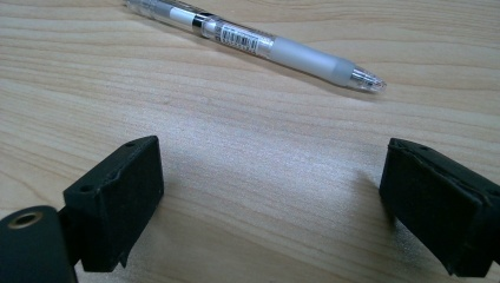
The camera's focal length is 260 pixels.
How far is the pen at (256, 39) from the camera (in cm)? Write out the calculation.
True size ~ 1.1 cm
Edge pixels: (252, 53), (260, 31)
Apparent size = sqrt((260 - 252)**2 + (53 - 31)**2) = 23 px
Depth = focal length * true size / apparent size = 260 * 1.1 / 23 = 12.4 cm
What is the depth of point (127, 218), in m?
0.07
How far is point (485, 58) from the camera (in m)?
0.13
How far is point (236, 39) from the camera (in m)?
0.12
